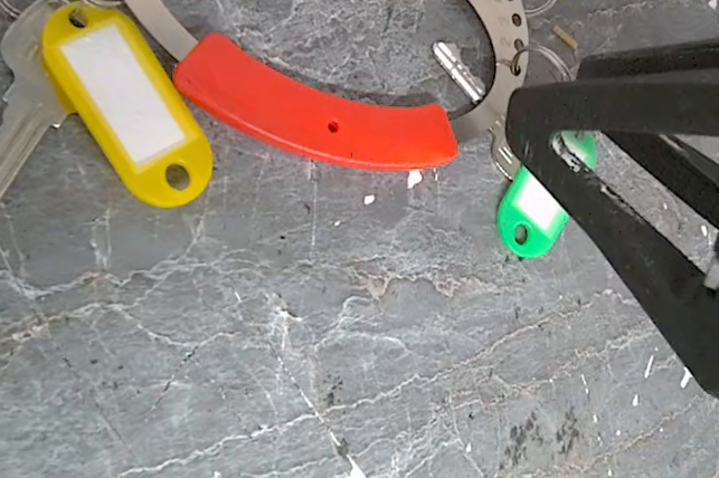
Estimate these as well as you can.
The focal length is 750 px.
- Sorting the image centre and the yellow tag near column 106, row 73 by x descending, which comes first, the centre or the object?
= the centre
- Does the small metal key near column 31, row 110 appear somewhere other than left of the photo's centre?
= no
- Where should a robot be, left or right of the small metal key near column 31, row 110, to push it away from the side edge of the picture it's nearest?
= left
